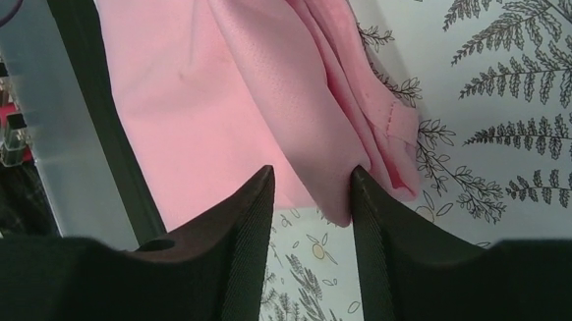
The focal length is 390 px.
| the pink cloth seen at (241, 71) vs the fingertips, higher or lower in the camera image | higher |
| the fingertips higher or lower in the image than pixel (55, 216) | higher |
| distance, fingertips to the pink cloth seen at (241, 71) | 47 mm |
